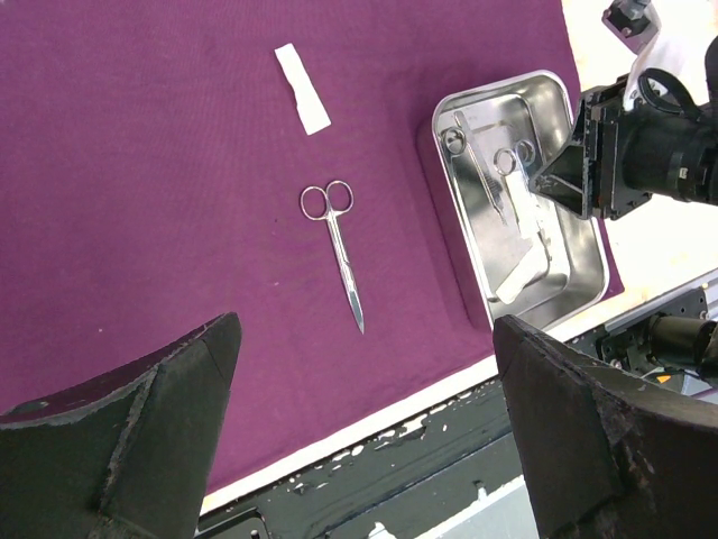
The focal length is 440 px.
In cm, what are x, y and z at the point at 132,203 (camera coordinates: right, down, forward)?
(-17.4, -5.0, 32.7)

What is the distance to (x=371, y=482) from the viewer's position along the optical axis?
0.416m

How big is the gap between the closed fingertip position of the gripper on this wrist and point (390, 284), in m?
0.264

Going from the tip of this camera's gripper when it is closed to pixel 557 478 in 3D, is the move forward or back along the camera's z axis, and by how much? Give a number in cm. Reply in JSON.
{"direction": "back", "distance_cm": 4.9}

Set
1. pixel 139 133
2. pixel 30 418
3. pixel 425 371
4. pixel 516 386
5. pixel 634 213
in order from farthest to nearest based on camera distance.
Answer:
pixel 634 213 > pixel 425 371 > pixel 139 133 > pixel 516 386 > pixel 30 418

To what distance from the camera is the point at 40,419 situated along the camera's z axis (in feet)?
0.212

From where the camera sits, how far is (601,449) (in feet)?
0.264

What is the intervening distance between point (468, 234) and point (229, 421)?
0.260 metres

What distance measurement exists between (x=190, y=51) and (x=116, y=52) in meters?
0.052

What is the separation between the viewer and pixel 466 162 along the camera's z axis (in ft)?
1.428

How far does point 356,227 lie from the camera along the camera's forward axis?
396mm

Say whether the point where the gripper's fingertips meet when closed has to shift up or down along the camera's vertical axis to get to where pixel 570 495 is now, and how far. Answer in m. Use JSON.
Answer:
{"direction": "down", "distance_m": 0.029}

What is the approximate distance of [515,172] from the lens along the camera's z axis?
45.6 centimetres

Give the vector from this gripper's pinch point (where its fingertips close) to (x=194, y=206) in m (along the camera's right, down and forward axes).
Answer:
(-0.135, -0.070, 0.194)

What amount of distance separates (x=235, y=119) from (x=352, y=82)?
11.0cm

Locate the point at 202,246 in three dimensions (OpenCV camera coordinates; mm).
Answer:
(-129, -19, 347)

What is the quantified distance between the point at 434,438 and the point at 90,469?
0.410 metres

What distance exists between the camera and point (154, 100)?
1.077ft

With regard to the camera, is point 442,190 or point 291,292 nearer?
point 291,292

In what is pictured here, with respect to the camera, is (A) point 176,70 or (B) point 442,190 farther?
(B) point 442,190

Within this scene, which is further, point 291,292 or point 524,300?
point 524,300

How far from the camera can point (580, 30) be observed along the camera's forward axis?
1.595ft

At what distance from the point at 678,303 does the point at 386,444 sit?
0.429m

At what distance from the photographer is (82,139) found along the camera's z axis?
312 mm

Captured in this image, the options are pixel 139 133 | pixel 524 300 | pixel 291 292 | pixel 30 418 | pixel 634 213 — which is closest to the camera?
pixel 30 418

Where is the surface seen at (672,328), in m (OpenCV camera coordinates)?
(0.365, 0.069, 0.513)

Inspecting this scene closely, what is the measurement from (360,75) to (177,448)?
1.184 feet
